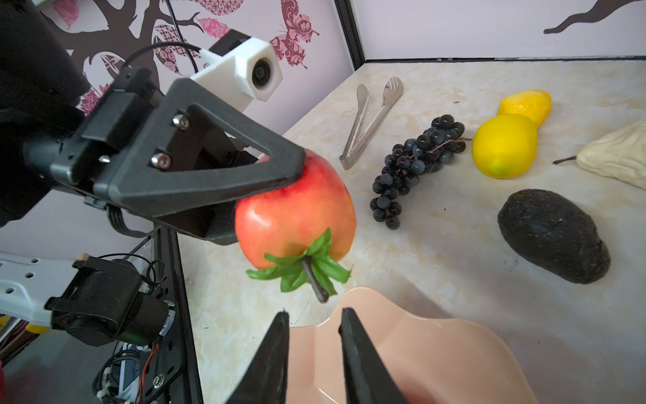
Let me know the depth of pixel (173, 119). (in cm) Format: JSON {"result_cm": 11}
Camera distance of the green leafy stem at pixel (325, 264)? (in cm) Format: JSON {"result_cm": 10}
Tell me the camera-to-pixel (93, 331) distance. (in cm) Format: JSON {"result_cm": 27}
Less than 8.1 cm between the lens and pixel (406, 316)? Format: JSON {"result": false}
